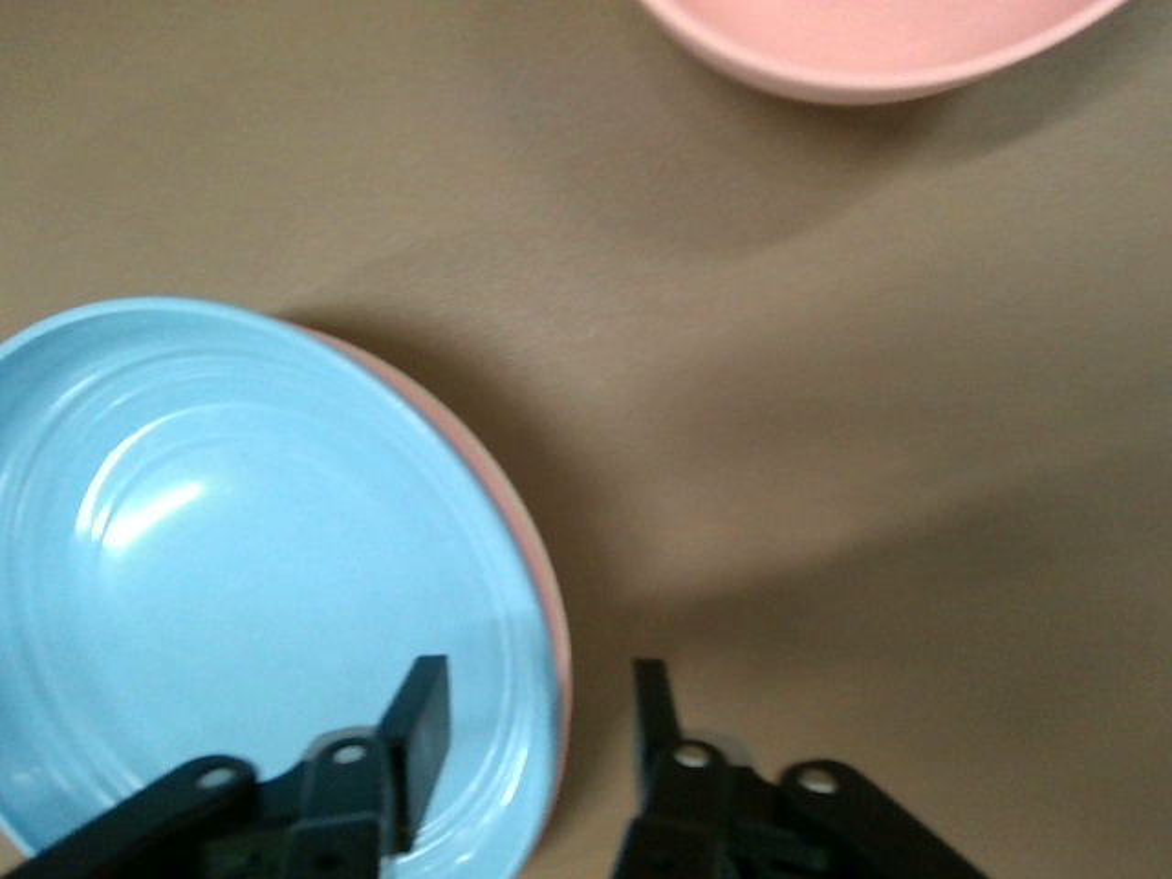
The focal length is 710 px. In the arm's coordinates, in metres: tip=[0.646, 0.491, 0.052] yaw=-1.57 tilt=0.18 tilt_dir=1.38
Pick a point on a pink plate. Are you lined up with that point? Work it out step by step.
Pink plate: pixel (548, 605)
Going straight down, the gripper lands at: (556, 677)
Gap right in the image ≈ -0.003 m
Gap up in the image ≈ 0.017 m
Image right, in the arm's axes = (cos(yaw), sin(yaw)) = (cos(-1.57), sin(-1.57)) = (0.001, -1.000)
Image up, in the arm's axes = (-sin(yaw), cos(yaw)) = (1.000, 0.001)
Move = gap right × image right + gap up × image up = -0.003 × (0.001, -1.000) + 0.017 × (1.000, 0.001) = (0.017, 0.003) m
Goal = tip + move = (0.646, 0.491) + (0.017, 0.003) = (0.663, 0.494) m
Distance to move = √(0.017² + 0.003²) = 0.017 m
Lined up (within 0.02 m)? 0.017 < 0.02, so yes
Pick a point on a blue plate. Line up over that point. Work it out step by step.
Blue plate: pixel (238, 548)
Going straight down, the gripper lands at: (556, 677)
Gap right in the image ≈ -0.104 m
Gap up in the image ≈ 0.024 m
Image right, in the arm's axes = (cos(yaw), sin(yaw)) = (cos(-1.57), sin(-1.57)) = (0.001, -1.000)
Image up, in the arm's axes = (-sin(yaw), cos(yaw)) = (1.000, 0.001)
Move = gap right × image right + gap up × image up = -0.104 × (0.001, -1.000) + 0.024 × (1.000, 0.001) = (0.024, 0.104) m
Goal = tip + move = (0.646, 0.491) + (0.024, 0.104) = (0.670, 0.595) m
Distance to move = √(0.024² + 0.104²) = 0.107 m
Already lined up (within 0.02 m)? 0.107 ≥ 0.02, so no
